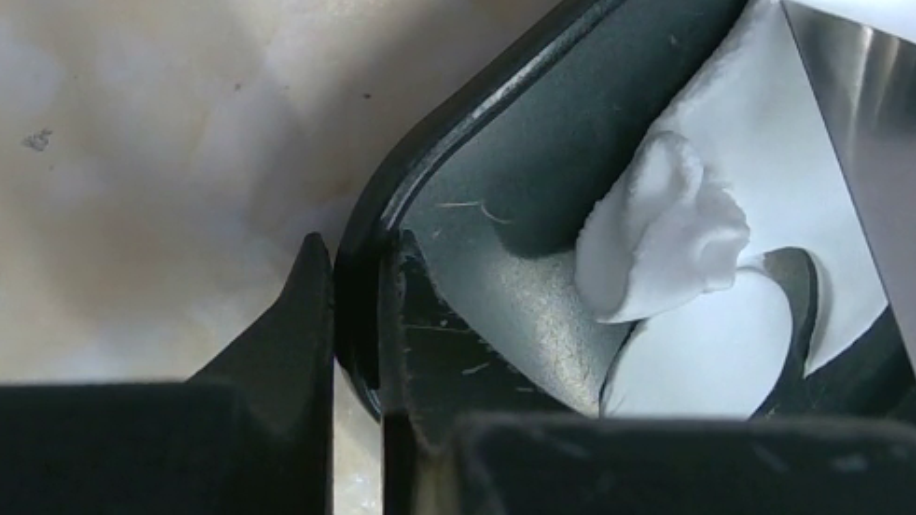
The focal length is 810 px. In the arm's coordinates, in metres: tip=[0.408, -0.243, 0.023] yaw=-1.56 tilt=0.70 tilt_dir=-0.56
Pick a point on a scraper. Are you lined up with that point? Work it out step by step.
Scraper: at (909, 116)
Where the gripper would land if lowered straight down: (366, 250)
Gap right in the picture ~ 0.136 m
Gap up in the picture ~ 0.014 m
Picture right, in the arm's axes = (cos(yaw), sin(yaw)) = (cos(-1.56), sin(-1.56)) = (0.011, -1.000)
Picture up, in the arm's axes = (-sin(yaw), cos(yaw)) = (1.000, 0.011)
Move = gap right * picture right + gap up * picture up = 0.136 * (0.011, -1.000) + 0.014 * (1.000, 0.011) = (0.015, -0.136) m
Target = tip + move = (0.408, -0.243) + (0.015, -0.136) = (0.423, -0.379) m
Length of the move = sqrt(0.015**2 + (-0.136)**2) = 0.137 m
Lined up (within 0.02 m)? 0.137 >= 0.02, so no
